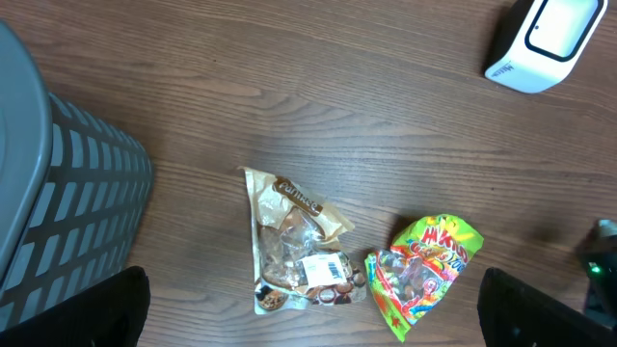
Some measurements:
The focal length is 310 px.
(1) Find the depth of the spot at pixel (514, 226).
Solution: About 18.1 in.
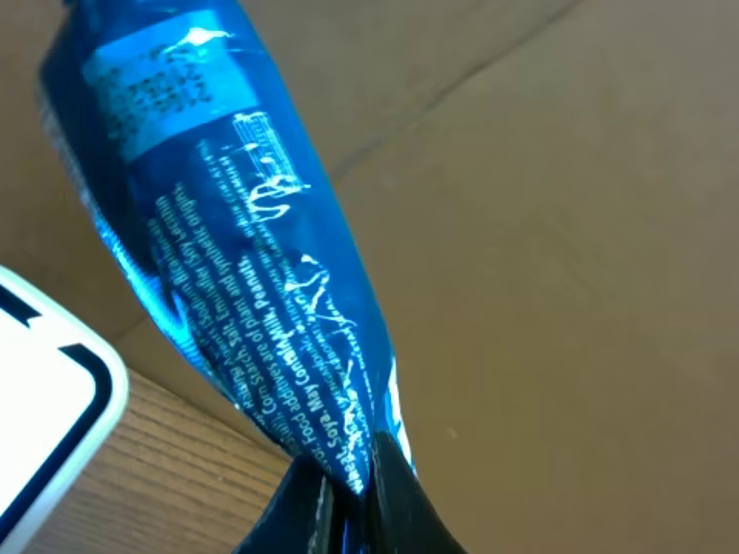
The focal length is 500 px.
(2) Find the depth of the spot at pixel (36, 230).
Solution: About 9.8 in.
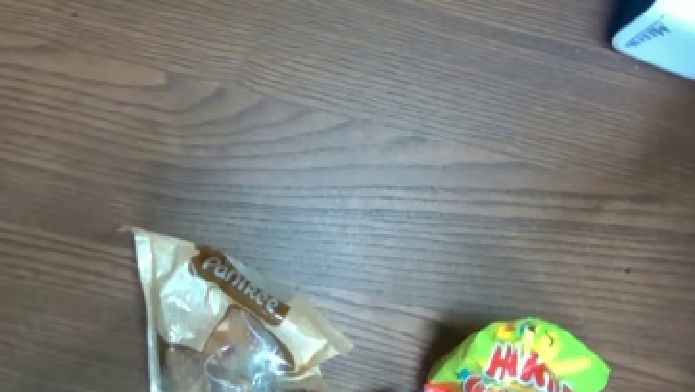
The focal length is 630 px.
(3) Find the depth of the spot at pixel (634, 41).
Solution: About 18.8 in.
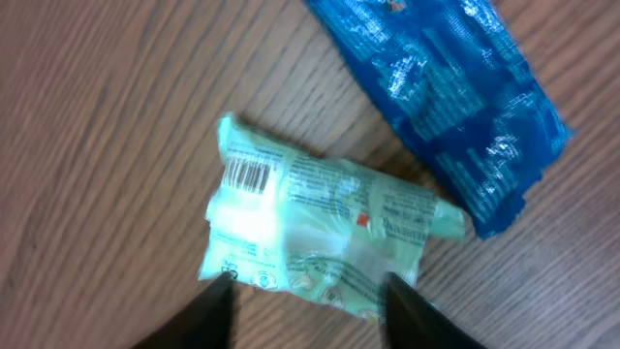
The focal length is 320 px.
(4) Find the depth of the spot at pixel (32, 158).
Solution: About 8.0 in.
